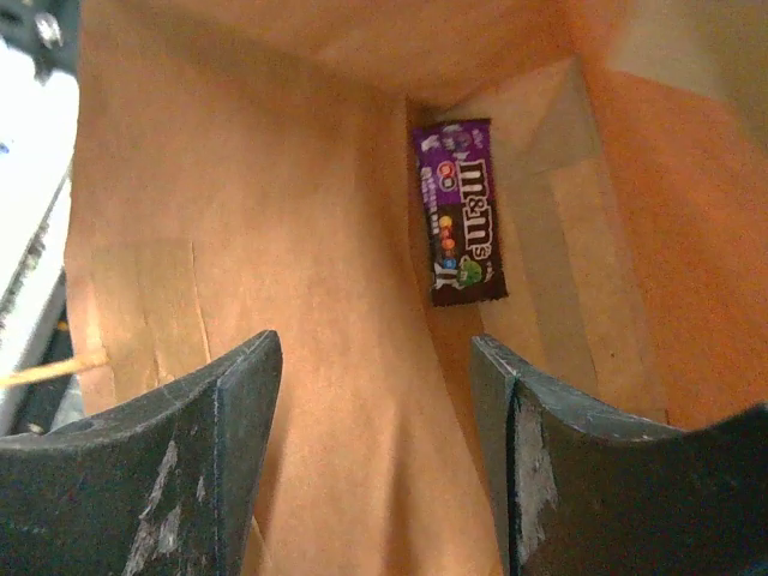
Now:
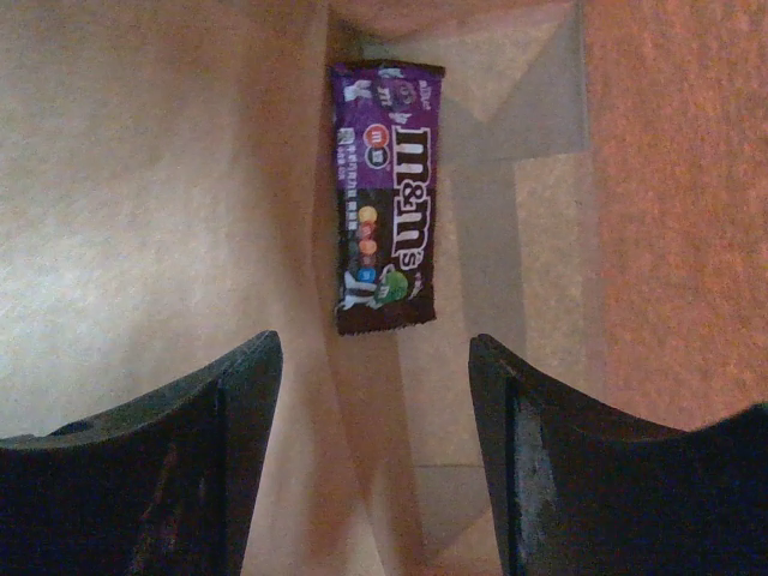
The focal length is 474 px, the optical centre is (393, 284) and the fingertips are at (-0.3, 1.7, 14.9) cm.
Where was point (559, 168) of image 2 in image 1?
[583, 172]
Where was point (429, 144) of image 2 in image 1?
[484, 170]
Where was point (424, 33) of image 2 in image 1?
[472, 99]
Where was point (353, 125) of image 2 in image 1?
[430, 165]
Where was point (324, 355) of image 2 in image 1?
[425, 322]
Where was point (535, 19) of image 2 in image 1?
[549, 74]
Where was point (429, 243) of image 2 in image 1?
[494, 240]
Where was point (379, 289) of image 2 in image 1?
[460, 273]
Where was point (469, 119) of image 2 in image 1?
[512, 149]
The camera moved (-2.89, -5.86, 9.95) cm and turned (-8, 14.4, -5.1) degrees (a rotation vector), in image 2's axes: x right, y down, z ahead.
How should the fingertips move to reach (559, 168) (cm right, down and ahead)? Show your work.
In image 1: (583, 172)
Lens distortion: small
Corrected for the turn = (583, 172) rotated by (8, -14.4, 5.1) degrees = (471, 121)
Shift in x = 471 - 559 = -88 px
Pixels from centre = 471 - 393 = 78 px
Depth = (focal length * move right - pixels from centre * move ahead) / shift = (474 * (-2.89) - 78 * 9.95) / (-88) = (-1369.86 - 776.1) / (-88) = -2145.96 / (-88) = 24.4 cm
Right of the camera = (x - centre x) * depth / focal length = (559 - 393) * 24.4 / 474 = 8.5 cm
Down from the camera = (y - centre y) * depth / focal length = (168 - 284) * 24.4 / 474 = -6.0 cm
From the fingertips = (right, down, depth) - fingertips = (8.5, -6.0, 24.4) - (-0.3, 1.7, 14.9) = (8.8, -7.7, 9.5) cm
Between the fingers? no
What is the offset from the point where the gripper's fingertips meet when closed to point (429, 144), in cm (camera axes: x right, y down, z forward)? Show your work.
In image 1: (484, 170)
Lens distortion: small
Corrected for the turn = (484, 170) rotated by (8, -14.4, 5.1) degrees = (378, 103)
Shift in x = 378 - 429 = -51 px
Pixels from centre = 378 - 393 = -15 px
Depth = (focal length * move right - pixels from centre * move ahead) / shift = (474 * (-2.89) - (-15) * 9.95) / (-51) = (-1369.86 - (-149.25)) / (-51) = -1220.61 / (-51) = 23.9 cm
Right of the camera = (x - centre x) * depth / focal length = (429 - 393) * 23.9 / 474 = 1.8 cm
Down from the camera = (y - centre y) * depth / focal length = (144 - 284) * 23.9 / 474 = -7.1 cm
From the fingertips = (right, down, depth) - fingertips = (1.8, -7.1, 23.9) - (-0.3, 1.7, 14.9) = (2.1, -8.8, 9.0) cm
Between the fingers? no
